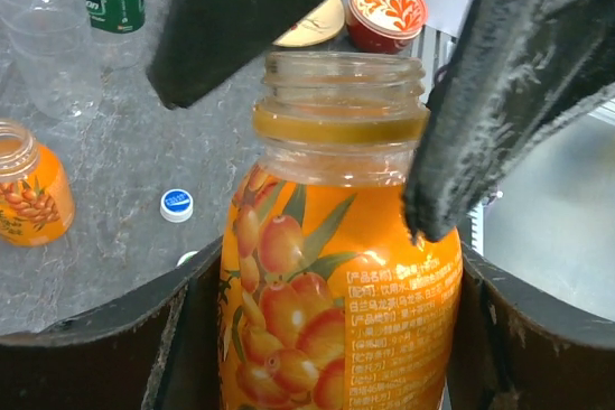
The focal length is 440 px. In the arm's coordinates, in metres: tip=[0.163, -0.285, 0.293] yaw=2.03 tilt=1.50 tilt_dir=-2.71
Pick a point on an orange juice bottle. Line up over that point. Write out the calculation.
Orange juice bottle: pixel (337, 323)
Going straight down, the gripper lands at: (337, 238)
Offset right in the image ≈ -0.014 m
Offset up in the image ≈ -0.044 m
Image right, in the arm's axes = (cos(yaw), sin(yaw)) = (cos(2.03), sin(2.03)) = (-0.443, 0.896)
Image up, in the arm's axes = (-sin(yaw), cos(yaw)) = (-0.896, -0.443)
Move = offset right × image right + offset up × image up = -0.014 × (-0.443, 0.896) + (-0.044) × (-0.896, -0.443) = (0.046, 0.007) m
Target = tip + move = (0.163, -0.285) + (0.046, 0.007) = (0.209, -0.278) m
Distance to move = √(0.046² + 0.007²) = 0.047 m
Lined up before the move (within 0.02 m)? 0.047 ≥ 0.02, so no
